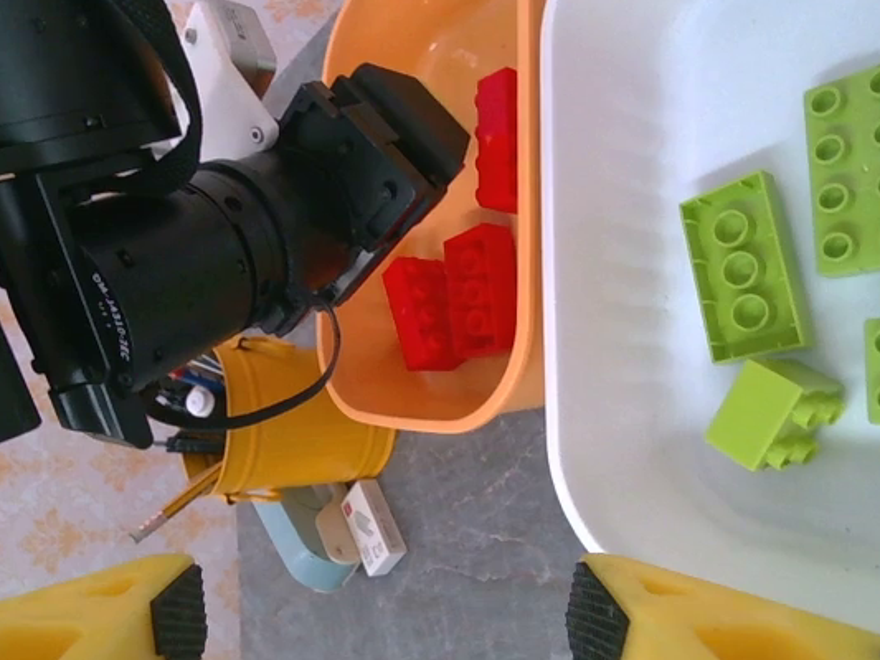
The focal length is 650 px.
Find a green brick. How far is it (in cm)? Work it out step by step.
Location: (856, 114)
Edges: (854, 75), (854, 273)
Size in pixels = 273 - 75 = 198 px
Physical size ≈ 6.3 cm
Distance from the camera = focal length · physical size / size in pixels = 650 · 6.3 / 198 = 20.7 cm
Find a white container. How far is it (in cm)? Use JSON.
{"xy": [682, 58], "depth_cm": 26.0}
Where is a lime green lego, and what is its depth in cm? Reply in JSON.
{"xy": [748, 284], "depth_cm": 22.6}
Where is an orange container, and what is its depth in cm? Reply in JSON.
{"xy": [448, 17], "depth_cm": 36.6}
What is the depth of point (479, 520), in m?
0.355
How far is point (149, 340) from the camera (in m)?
0.173
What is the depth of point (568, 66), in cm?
24.4
